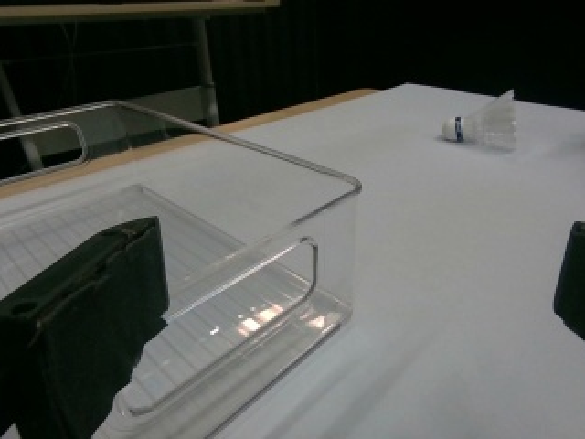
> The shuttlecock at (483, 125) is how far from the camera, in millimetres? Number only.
432
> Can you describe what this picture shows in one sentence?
A clear plastic bin and a white shuttlecock sit on a white-covered table, with dark gripper fingers visible at the edges.
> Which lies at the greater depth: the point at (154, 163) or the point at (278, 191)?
point at (154, 163)
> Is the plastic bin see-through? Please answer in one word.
Yes
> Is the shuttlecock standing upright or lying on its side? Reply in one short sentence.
The shuttlecock is lying on its side.
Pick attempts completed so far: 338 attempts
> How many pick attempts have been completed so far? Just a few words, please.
338 attempts
